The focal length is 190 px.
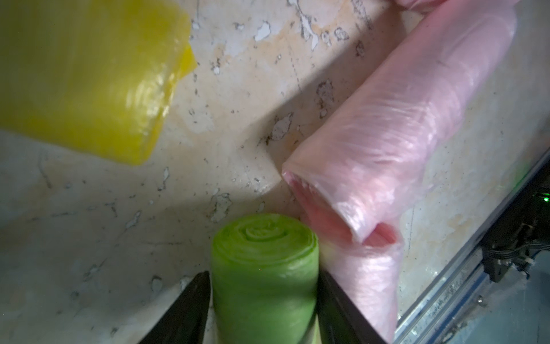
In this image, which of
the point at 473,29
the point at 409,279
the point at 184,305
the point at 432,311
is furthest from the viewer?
the point at 432,311

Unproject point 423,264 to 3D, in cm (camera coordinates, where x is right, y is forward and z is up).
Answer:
(16.2, 19.7, -8.7)

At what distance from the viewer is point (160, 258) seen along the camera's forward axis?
0.10 meters

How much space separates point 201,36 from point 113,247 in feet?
0.33

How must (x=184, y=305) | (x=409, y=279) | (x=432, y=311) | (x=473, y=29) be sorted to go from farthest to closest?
(x=432, y=311) → (x=409, y=279) → (x=473, y=29) → (x=184, y=305)

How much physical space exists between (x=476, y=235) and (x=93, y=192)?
36.6 centimetres

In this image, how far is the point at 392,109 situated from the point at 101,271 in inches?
5.85

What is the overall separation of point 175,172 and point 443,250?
276 millimetres

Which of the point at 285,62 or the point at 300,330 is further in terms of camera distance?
the point at 285,62

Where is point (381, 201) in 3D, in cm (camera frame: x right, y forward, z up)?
(4.8, 8.0, -1.1)

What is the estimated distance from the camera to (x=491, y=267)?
0.24 metres

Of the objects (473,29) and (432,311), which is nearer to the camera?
(473,29)

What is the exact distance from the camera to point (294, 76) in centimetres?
11.0

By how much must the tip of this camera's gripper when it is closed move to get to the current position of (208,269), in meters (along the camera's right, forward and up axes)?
(-0.032, 0.013, 0.000)

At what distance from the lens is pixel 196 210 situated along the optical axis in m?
0.10

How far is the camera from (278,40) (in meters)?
0.10

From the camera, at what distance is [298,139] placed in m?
0.12

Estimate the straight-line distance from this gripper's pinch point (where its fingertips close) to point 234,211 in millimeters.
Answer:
38

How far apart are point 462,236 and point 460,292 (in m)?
0.07

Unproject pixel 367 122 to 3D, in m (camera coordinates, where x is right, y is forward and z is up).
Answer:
(0.045, 0.084, 0.021)

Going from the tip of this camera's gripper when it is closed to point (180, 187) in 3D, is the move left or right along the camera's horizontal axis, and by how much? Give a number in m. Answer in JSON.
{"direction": "left", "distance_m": 0.043}

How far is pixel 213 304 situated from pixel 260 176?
61 mm

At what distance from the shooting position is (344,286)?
0.09 m

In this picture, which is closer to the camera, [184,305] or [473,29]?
[184,305]

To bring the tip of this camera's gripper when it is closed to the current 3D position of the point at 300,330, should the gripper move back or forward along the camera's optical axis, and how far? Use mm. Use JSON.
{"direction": "back", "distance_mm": 20}

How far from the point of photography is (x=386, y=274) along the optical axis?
86mm

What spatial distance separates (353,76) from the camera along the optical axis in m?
0.13
